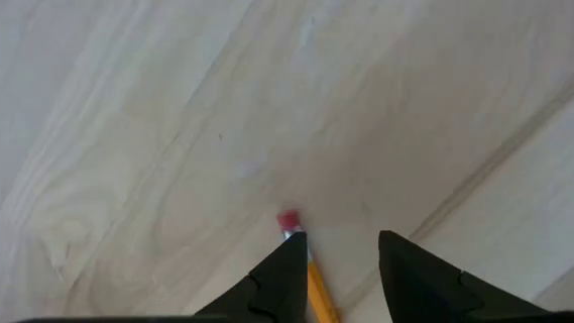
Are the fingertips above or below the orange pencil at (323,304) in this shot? above
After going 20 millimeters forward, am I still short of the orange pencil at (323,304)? no
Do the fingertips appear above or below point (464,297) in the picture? above
